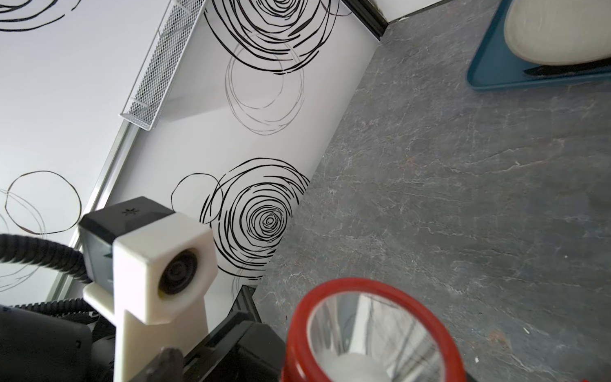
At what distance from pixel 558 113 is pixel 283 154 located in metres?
0.521

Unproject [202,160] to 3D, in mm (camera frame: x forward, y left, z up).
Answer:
(633, 240, 65)

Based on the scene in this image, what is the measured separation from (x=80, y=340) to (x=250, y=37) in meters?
0.611

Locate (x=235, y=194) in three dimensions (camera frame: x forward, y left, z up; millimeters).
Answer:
(680, 174, -10)

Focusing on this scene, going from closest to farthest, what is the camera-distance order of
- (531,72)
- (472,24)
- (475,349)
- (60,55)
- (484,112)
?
(475,349)
(531,72)
(484,112)
(472,24)
(60,55)

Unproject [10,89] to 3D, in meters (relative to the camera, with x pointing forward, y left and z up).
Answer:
(0.478, 0.513, 0.163)

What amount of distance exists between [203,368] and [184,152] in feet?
1.842

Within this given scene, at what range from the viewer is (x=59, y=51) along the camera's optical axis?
0.493 meters

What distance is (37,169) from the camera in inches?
20.20

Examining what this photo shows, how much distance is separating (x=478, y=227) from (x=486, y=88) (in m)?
0.177

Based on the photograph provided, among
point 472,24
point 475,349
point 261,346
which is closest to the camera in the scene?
point 261,346

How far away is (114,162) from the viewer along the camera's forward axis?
21.54 inches

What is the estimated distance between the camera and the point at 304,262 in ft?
1.849

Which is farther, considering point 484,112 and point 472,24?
point 472,24

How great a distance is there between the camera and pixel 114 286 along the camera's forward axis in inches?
3.78

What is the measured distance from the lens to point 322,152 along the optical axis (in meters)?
0.746

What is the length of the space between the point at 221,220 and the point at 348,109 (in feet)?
1.313

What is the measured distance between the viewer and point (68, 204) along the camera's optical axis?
0.542 meters

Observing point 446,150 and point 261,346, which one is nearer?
point 261,346

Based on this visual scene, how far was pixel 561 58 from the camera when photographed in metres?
0.296

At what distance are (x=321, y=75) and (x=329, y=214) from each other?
341 millimetres

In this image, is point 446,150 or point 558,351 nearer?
point 558,351

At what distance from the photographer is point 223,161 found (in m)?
0.652
